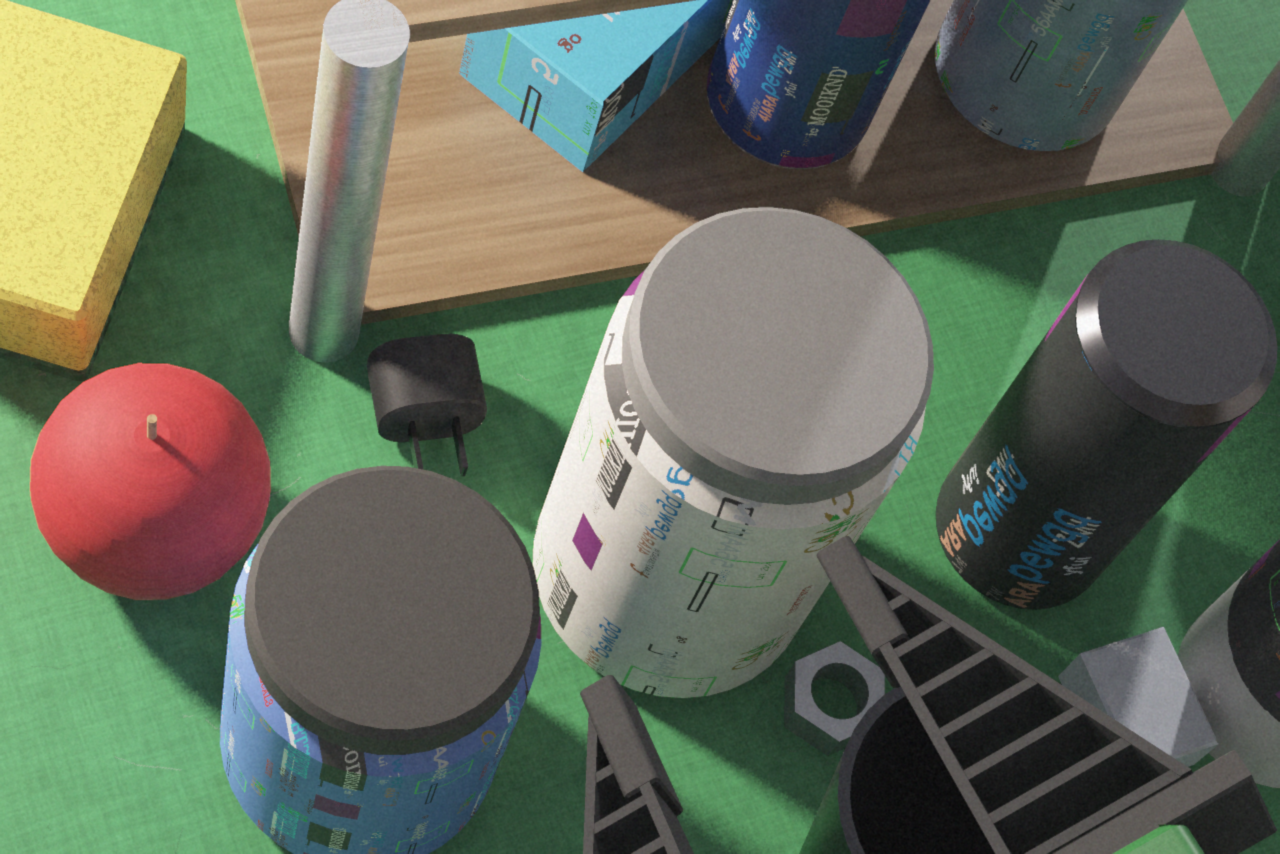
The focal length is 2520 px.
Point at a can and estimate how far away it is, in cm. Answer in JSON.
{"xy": [1105, 422], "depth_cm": 63.4}
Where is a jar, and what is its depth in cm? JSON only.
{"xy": [377, 663], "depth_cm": 58.2}
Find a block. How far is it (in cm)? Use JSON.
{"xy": [1144, 693], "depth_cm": 71.1}
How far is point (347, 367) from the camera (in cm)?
73.4
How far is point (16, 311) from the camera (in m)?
0.686
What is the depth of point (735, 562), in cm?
61.3
